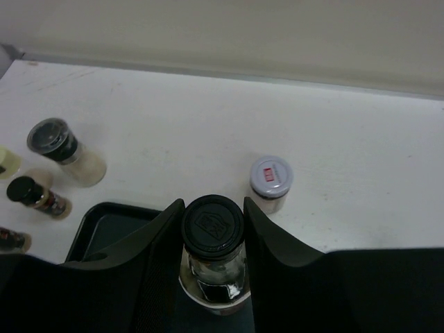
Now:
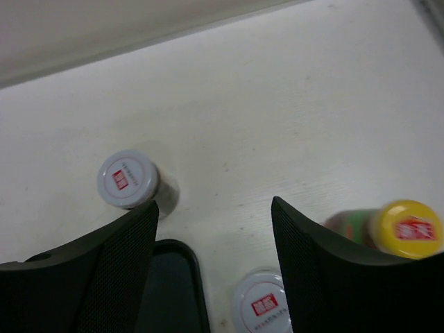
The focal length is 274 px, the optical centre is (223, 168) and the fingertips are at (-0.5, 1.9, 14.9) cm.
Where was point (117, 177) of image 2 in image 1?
[267, 172]
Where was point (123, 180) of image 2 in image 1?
[271, 175]
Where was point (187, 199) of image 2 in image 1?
[289, 208]
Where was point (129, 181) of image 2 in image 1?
[275, 178]
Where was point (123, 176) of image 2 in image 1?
[271, 173]
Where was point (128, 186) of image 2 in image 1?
[273, 181]
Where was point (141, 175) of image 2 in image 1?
[285, 179]
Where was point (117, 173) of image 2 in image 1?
[267, 169]
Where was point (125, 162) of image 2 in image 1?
[276, 165]
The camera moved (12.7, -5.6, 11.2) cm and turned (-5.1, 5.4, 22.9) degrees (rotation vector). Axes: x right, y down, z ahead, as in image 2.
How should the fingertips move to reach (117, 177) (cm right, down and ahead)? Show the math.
In image 1: (267, 172)
Lens distortion: small
With the camera's turn undone = (267, 172) rotated by (5.1, -5.4, -22.9) degrees = (235, 136)
Disparity in x = 235 - 117 = 118 px
Pixels from centre = 235 - 223 = 12 px
Depth = (focal length * move right - pixels from centre * move ahead) / disparity = (274 * 12.7 - 12 * 11.2) / 118 = (3479.8 - 134.4) / 118 = 3345.4 / 118 = 28.4 cm
Right of the camera = (x - centre x) * depth / focal length = (117 - 223) * 28.4 / 274 = -11.0 cm
Down from the camera = (y - centre y) * depth / focal length = (177 - 168) * 28.4 / 274 = 0.9 cm
Offset = (right, down, depth) - fingertips = (-11.0, 0.9, 28.4) - (-0.5, 1.9, 14.9) = (-10.5, -1.0, 13.5) cm
Between the fingers? no
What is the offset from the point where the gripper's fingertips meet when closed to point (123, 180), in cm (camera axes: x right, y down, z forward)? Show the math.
In image 1: (271, 175)
Lens distortion: small
With the camera's turn undone = (271, 175) rotated by (5.1, -5.4, -22.9) degrees = (240, 137)
Disparity in x = 240 - 123 = 117 px
Pixels from centre = 240 - 223 = 17 px
Depth = (focal length * move right - pixels from centre * move ahead) / disparity = (274 * 12.7 - 17 * 11.2) / 117 = (3479.8 - 190.4) / 117 = 3289.4 / 117 = 28.1 cm
Right of the camera = (x - centre x) * depth / focal length = (123 - 223) * 28.1 / 274 = -10.3 cm
Down from the camera = (y - centre y) * depth / focal length = (180 - 168) * 28.1 / 274 = 1.2 cm
Offset = (right, down, depth) - fingertips = (-10.3, 1.2, 28.1) - (-0.5, 1.9, 14.9) = (-9.8, -0.7, 13.2) cm
Between the fingers? no
